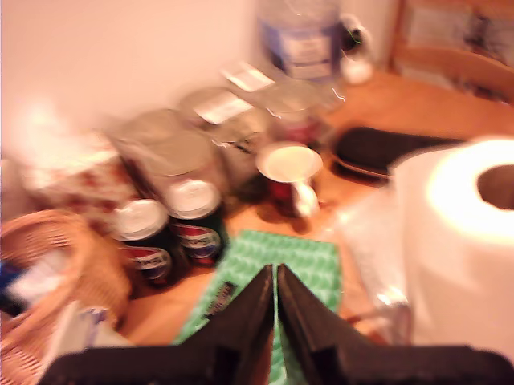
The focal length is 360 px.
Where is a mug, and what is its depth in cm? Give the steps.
Position in the image: (290, 164)
Endpoints: (289, 142), (289, 216)
Size in pixels = 216 - 142 = 74 px
Physical size ≈ 11.4 cm
Distance = focal length · physical size / size in pixels = 360 · 11.4 / 74 = 55.5 cm
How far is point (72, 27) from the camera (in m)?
0.511
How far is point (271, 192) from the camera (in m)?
0.527
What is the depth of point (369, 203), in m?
0.542
